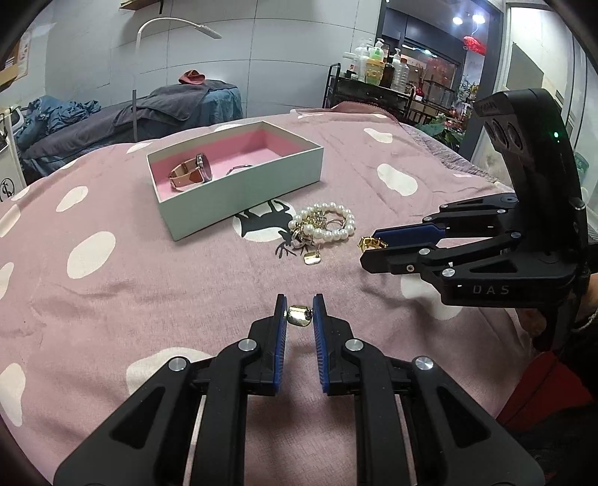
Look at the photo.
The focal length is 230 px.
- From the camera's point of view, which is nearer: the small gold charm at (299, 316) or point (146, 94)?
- The small gold charm at (299, 316).
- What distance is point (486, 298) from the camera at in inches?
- Approximately 3.1 inches.
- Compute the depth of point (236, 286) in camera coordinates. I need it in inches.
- Approximately 6.8 inches.
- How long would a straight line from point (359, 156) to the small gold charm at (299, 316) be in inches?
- Approximately 12.5 inches.
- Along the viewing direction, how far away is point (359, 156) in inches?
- Approximately 13.9 inches.
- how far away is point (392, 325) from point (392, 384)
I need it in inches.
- Approximately 3.3 inches.
